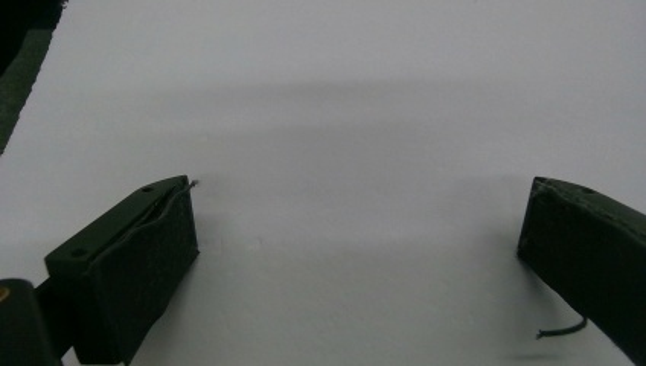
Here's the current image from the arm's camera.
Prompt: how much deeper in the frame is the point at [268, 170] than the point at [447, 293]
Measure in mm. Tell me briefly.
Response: Roughly 24mm farther from the camera.

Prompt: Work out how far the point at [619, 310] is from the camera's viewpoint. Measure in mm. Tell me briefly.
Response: Close to 71mm.

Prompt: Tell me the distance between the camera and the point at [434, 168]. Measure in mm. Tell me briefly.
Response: Somewhere near 145mm.

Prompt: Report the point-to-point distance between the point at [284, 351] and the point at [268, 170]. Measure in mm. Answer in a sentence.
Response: It comes to 73mm.

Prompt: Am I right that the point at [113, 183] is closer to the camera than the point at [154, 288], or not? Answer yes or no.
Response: No

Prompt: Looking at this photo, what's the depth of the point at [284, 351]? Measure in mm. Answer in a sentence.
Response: It's 116mm away.

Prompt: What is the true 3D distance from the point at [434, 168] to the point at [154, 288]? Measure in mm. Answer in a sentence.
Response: I'd say 116mm.

